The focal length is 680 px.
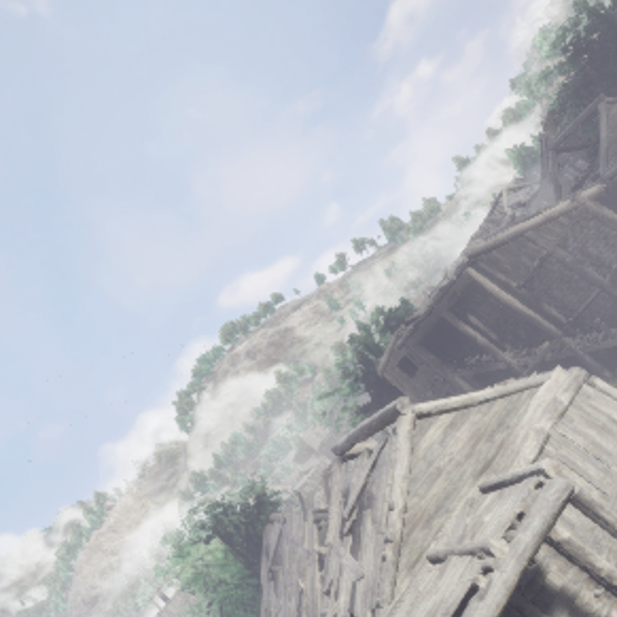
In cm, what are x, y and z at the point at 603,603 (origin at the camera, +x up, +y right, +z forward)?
(-688, 686, 1495)

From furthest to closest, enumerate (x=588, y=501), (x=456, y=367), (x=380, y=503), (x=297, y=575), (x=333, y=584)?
(x=456, y=367)
(x=297, y=575)
(x=333, y=584)
(x=380, y=503)
(x=588, y=501)

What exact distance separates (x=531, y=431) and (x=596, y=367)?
1530 centimetres

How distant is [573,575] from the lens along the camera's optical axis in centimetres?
1514

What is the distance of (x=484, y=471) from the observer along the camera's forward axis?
16408 millimetres

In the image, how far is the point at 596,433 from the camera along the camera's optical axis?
17.5 metres

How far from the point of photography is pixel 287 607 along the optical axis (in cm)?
2314

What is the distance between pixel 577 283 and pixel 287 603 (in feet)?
66.1

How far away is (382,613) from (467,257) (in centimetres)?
2292

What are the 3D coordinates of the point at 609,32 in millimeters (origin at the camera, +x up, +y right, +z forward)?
(17686, 20007, 49352)

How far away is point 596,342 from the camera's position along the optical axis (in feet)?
101

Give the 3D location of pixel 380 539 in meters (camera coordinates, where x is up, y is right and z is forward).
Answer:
(-5.32, 1.65, 14.82)

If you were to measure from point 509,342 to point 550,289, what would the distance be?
315 cm

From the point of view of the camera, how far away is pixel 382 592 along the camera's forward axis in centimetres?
1413

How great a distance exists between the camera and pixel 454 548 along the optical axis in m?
13.9

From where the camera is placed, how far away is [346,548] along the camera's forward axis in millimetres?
16506

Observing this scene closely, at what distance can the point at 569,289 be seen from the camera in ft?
108

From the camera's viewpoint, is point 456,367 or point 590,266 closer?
point 590,266

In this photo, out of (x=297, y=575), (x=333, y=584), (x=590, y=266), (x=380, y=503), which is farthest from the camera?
(x=590, y=266)

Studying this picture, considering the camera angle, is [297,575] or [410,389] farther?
[410,389]

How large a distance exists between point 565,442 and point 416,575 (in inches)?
221

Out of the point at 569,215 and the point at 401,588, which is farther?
the point at 569,215

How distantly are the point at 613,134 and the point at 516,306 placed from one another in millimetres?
15772
